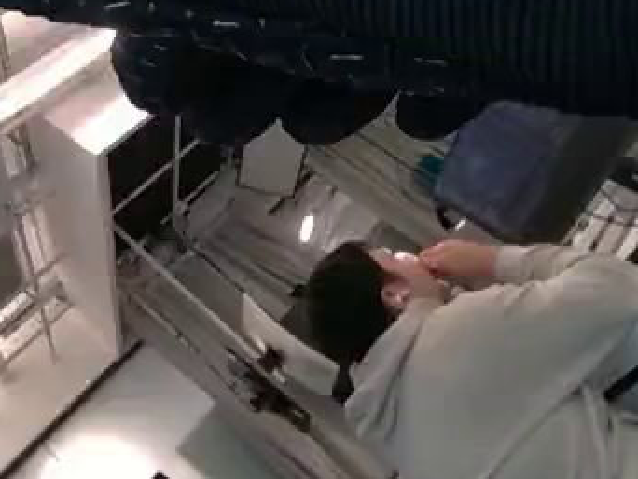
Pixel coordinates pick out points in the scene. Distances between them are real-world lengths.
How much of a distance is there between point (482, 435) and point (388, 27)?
1137 mm

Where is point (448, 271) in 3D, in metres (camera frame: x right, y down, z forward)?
(0.234, 0.057, 1.416)

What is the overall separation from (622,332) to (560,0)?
113.6cm

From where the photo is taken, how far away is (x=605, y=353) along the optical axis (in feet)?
3.687

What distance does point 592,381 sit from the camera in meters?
1.157

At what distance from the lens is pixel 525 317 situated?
3.722 ft

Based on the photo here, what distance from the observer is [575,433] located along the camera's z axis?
112.5cm

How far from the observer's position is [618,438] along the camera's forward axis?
1146mm

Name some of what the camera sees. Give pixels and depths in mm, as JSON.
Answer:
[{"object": "person", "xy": [478, 386], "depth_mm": 1140}]

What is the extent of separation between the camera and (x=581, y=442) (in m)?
1.122

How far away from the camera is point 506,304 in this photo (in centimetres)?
116.2

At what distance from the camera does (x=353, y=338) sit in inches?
50.14

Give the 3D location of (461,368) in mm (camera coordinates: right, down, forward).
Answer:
(207, 189, 1147)
